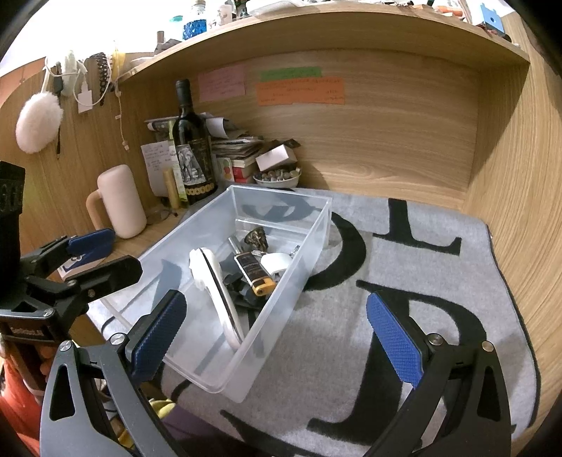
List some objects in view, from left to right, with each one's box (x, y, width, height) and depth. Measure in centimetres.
- white mug: [86, 165, 61, 74]; 34.3 cm
- clear plastic bin: [100, 185, 231, 217]; 18.9 cm
- gray black blanket: [161, 189, 379, 268]; 15.0 cm
- dark wine bottle: [172, 79, 45, 125]; 37.0 cm
- white plastic handheld device: [189, 248, 55, 102]; 23.6 cm
- pink sticky note: [198, 64, 47, 38]; 45.1 cm
- white bowl: [254, 175, 46, 14]; 46.0 cm
- orange sticky note: [256, 77, 89, 29]; 38.9 cm
- white small box: [256, 144, 41, 28]; 44.0 cm
- green sticky note: [260, 66, 62, 16]; 39.7 cm

